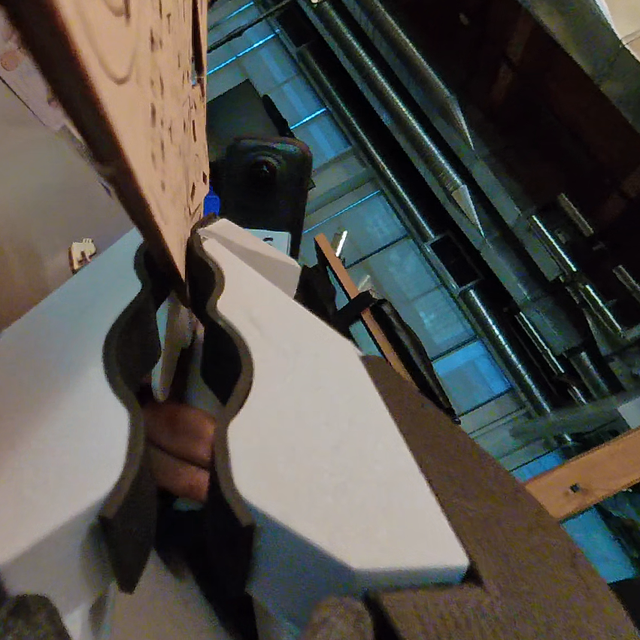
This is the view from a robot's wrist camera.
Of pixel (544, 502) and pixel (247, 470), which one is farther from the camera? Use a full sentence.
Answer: When pixel (247, 470) and pixel (544, 502) are compared by camera distance, the farther is pixel (544, 502).
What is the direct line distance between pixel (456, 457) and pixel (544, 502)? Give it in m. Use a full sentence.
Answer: The estimated distance from pixel (544, 502) to pixel (456, 457) is 3.136m.
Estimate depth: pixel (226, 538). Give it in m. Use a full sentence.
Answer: Seen from the camera, pixel (226, 538) lies at a depth of 0.077m.
